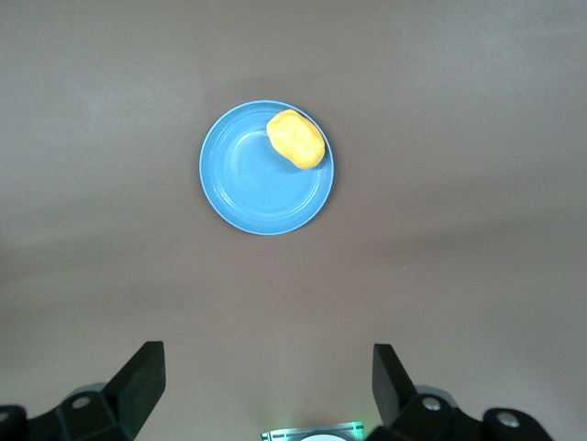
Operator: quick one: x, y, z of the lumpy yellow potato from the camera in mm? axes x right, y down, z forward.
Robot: (-1, -118, 484)
